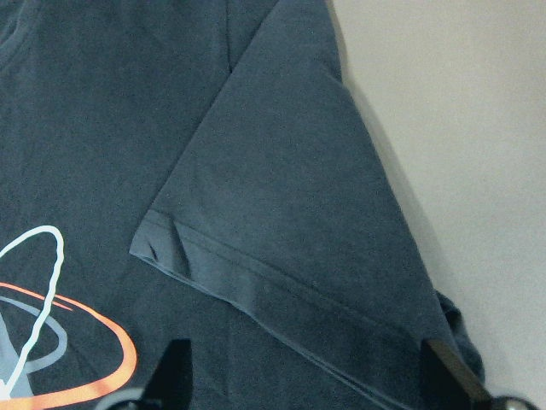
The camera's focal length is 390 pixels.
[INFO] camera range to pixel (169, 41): 23 centimeters
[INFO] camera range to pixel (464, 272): 18 centimeters
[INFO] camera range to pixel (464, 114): 20 centimeters
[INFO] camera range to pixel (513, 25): 21 centimeters
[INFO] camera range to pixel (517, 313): 17 centimeters
